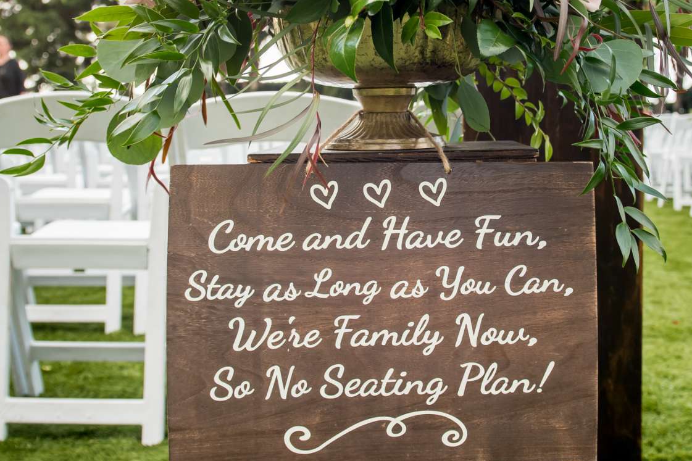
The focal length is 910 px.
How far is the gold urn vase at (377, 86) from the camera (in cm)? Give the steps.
Edges: (289, 62), (475, 62)
True span: about 24.4 cm
Span in the image = 475 - 289 = 186 px
Depth = focal length * true span / span in the image = 910 * 24.4 / 186 = 119.4 cm
